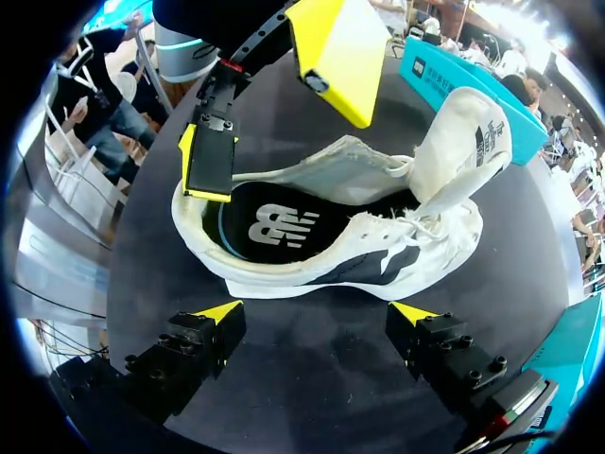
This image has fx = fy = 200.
In terms of distance from the camera, by what margin does the spot at pixel x=472, y=244 exceed the spot at pixel x=216, y=349? Reply in plain English.
The camera's distance to the spot at pixel x=472, y=244 is greater than its distance to the spot at pixel x=216, y=349 by 0.084m.
What is the depth value of the spot at pixel x=348, y=315? Reply in plain English.
The spot at pixel x=348, y=315 has a depth from the camera of 0.179m.
How far is the spot at pixel x=339, y=392 from me, looking through this camera? Reply in plain English.
Relative to the camera, the spot at pixel x=339, y=392 sits at a depth of 0.146m.
